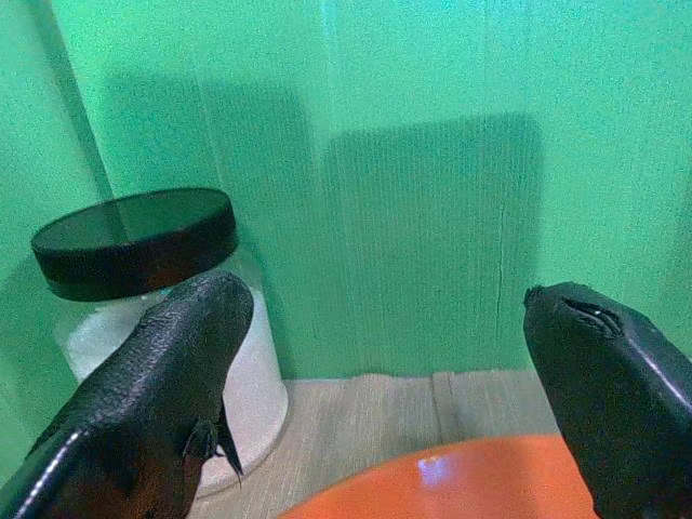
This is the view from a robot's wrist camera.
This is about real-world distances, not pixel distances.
distance pixel (49, 158) to pixel (563, 79):
11 in
distance pixel (158, 150) to pixel (617, 201):
11 in
distance pixel (145, 106) to pixel (570, 297):
10 in
camera-to-pixel (158, 150) distance:
11 in
depth to pixel (563, 79):
9 in
farther from lens, pixel (145, 106) or pixel (570, 297):
Pixel (145, 106)
